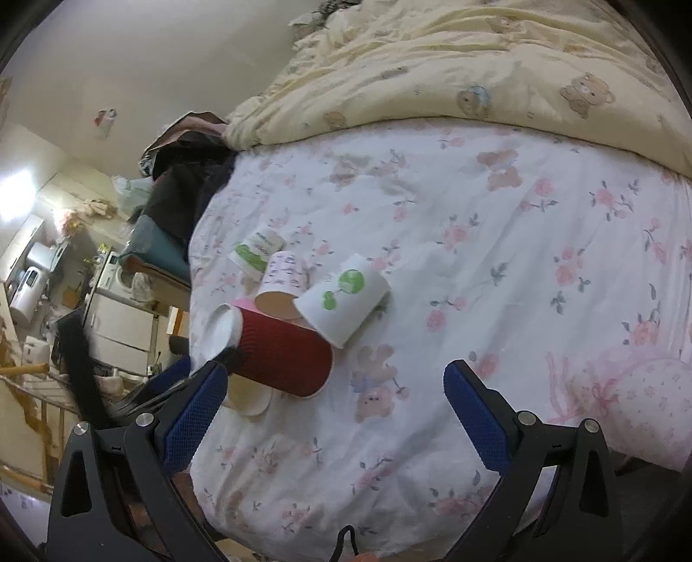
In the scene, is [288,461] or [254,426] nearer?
[288,461]

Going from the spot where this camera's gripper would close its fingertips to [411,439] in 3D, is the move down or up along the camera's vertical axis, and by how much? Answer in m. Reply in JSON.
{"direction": "down", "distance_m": 0.090}

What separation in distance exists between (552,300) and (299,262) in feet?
0.968

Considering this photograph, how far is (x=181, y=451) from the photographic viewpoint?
65 mm

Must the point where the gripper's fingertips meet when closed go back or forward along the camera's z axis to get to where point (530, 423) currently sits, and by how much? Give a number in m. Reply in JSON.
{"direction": "back", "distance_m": 0.072}

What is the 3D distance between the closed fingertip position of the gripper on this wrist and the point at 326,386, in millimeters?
170

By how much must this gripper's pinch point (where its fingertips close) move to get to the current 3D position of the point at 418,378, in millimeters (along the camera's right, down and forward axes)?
(74, 45, 94)

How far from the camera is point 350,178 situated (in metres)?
0.406

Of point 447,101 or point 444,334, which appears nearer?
point 444,334

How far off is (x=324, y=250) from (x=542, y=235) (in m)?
0.279

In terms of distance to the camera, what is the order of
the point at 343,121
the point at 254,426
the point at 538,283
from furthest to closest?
1. the point at 343,121
2. the point at 254,426
3. the point at 538,283

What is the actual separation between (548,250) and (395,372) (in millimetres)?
183

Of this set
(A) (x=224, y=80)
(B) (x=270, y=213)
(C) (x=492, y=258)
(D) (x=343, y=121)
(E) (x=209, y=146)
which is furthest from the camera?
(A) (x=224, y=80)

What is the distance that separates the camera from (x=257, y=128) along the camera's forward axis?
0.677 meters

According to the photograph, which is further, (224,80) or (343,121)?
(224,80)

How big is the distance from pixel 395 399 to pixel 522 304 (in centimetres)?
14.2

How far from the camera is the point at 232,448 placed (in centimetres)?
31.5

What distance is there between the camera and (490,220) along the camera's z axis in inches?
8.89

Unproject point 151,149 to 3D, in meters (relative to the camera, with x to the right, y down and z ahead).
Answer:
(-1.000, -0.753, 1.046)

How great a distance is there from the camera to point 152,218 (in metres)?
0.644

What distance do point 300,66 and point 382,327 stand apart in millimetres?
1197

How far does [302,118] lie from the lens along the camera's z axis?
50.0 centimetres

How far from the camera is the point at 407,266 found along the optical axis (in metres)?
0.280

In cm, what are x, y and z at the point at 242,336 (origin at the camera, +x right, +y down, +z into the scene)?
(-8.1, 4.3, 22.1)

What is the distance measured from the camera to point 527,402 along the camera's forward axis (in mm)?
144

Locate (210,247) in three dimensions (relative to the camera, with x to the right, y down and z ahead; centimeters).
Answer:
(-31.9, -10.4, 62.5)

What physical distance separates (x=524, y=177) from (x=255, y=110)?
34.08 inches
